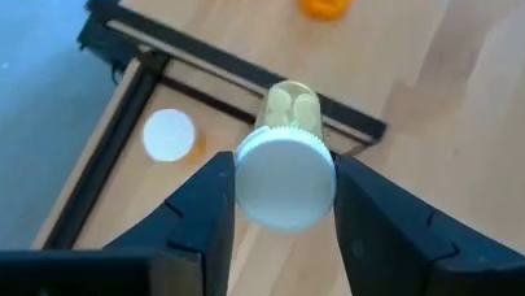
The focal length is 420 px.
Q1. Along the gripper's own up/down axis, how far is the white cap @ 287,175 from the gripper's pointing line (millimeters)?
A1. Up 5 millimetres

